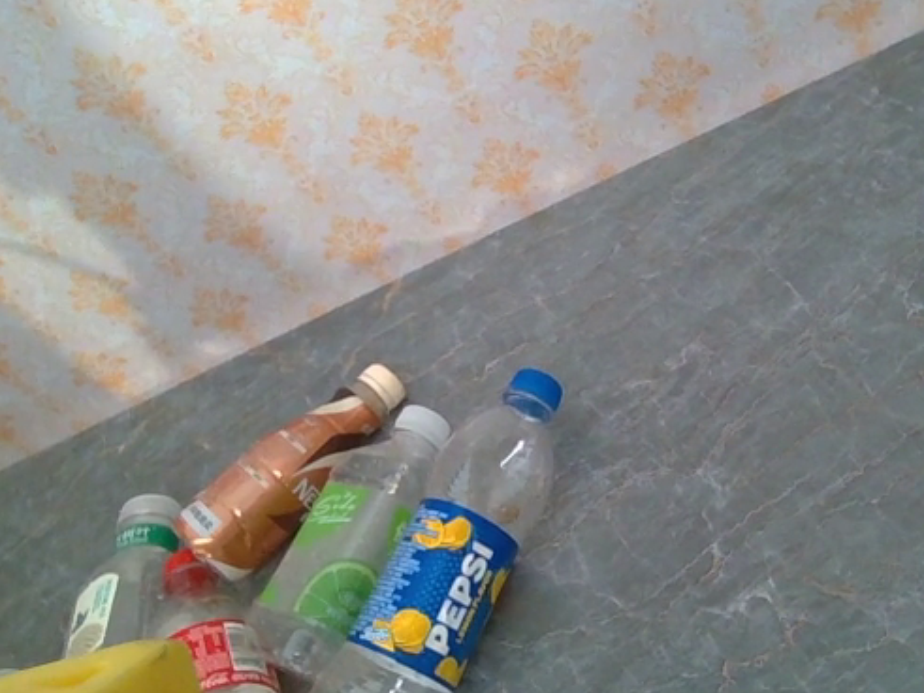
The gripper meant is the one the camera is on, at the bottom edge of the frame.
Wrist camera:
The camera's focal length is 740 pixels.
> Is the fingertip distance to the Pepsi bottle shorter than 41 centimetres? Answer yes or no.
Yes.
